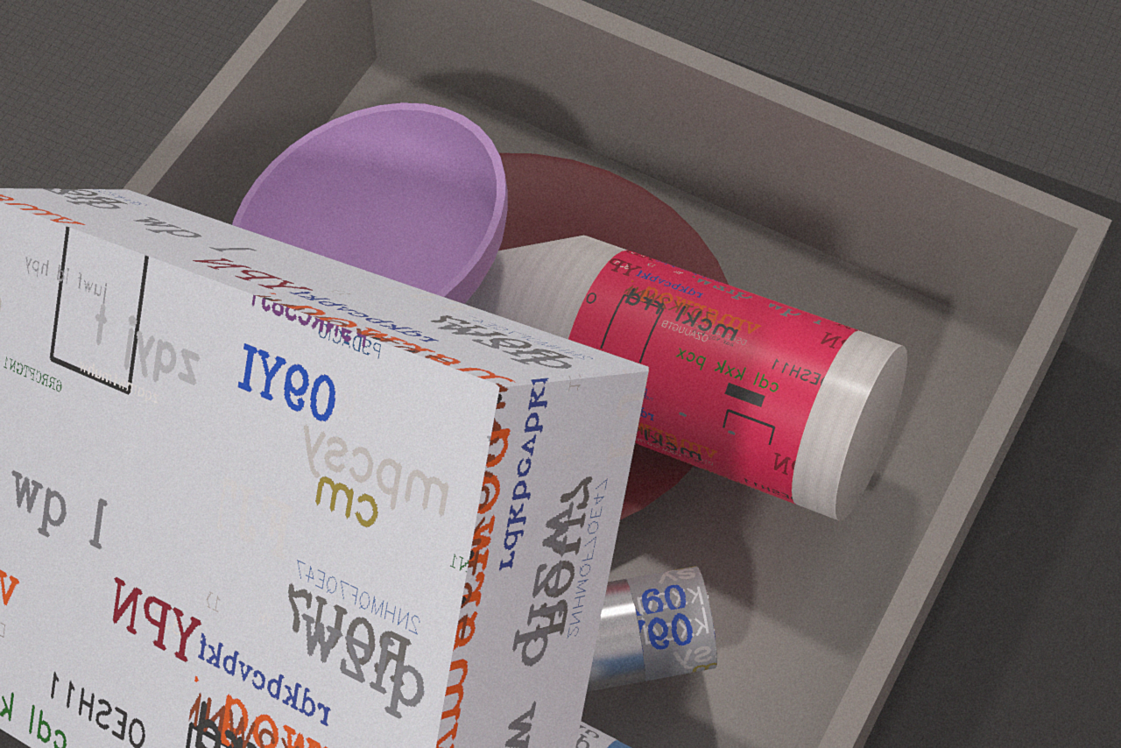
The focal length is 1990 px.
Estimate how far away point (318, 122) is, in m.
0.778
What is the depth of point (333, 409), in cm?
47.2
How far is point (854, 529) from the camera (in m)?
0.693
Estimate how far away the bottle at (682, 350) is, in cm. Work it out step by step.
True size ≈ 5.9 cm
Opposite edges: (647, 447), (710, 278)
Apparent size = √((710 − 647)² + (447 − 278)²) = 180 px
Distance = focal length × true size ÷ apparent size = 1990 × 5.9 ÷ 180 = 65.2 cm
